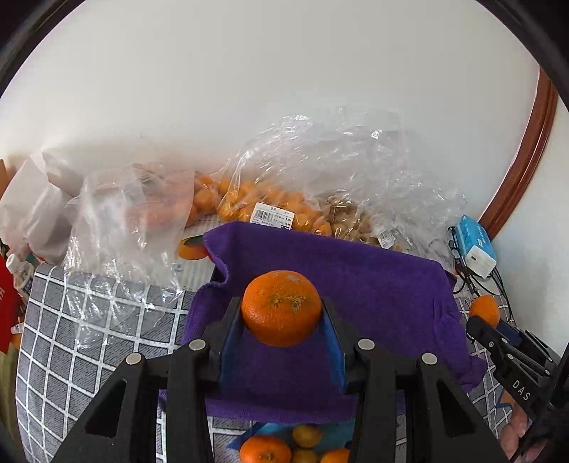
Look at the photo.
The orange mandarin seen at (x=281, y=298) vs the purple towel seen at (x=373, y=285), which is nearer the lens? orange mandarin
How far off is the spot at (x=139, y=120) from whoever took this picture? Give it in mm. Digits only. 265
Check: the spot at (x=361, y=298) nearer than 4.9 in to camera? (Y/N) N
